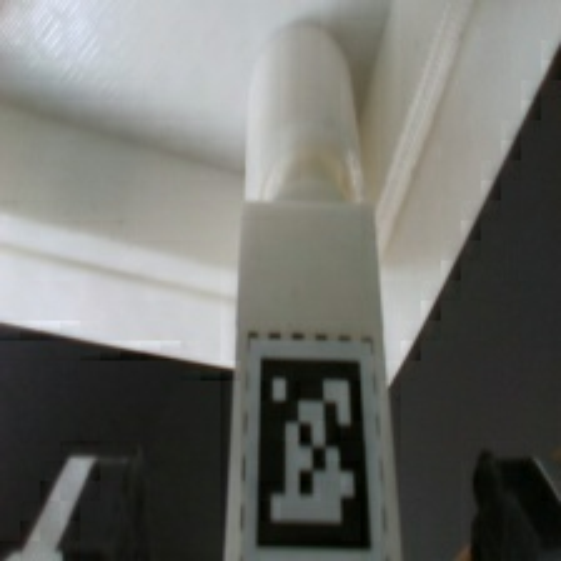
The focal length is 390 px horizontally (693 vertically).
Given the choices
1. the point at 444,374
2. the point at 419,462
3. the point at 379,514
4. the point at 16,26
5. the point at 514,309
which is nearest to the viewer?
the point at 379,514

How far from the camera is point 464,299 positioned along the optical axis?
0.171 m

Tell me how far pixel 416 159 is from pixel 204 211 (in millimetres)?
65

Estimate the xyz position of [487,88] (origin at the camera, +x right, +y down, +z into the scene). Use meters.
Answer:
(0.048, -0.025, 0.093)

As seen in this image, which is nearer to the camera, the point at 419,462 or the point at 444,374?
the point at 444,374

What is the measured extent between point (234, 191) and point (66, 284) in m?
0.053

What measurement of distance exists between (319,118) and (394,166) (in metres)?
0.021

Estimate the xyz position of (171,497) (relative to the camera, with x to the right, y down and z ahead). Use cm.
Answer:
(-6.9, 7.6, 24.3)

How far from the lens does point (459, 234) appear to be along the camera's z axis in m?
0.113

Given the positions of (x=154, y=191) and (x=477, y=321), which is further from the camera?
(x=477, y=321)

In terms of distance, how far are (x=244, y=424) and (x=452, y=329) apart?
0.437ft

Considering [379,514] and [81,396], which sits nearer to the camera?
[379,514]

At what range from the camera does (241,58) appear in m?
0.118

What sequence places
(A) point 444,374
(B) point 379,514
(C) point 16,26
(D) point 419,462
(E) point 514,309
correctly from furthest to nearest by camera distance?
1. (D) point 419,462
2. (A) point 444,374
3. (E) point 514,309
4. (C) point 16,26
5. (B) point 379,514

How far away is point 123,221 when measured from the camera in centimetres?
11.7

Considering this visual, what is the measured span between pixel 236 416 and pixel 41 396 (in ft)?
0.529

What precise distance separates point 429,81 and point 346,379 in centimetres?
4.5

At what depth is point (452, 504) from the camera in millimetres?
260

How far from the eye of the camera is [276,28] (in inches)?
4.49

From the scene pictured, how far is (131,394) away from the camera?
7.66 inches

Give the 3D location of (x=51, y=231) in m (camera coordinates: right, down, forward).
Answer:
(-0.065, -0.007, 0.111)

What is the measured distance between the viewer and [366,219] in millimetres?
90

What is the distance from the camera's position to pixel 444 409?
0.687 ft
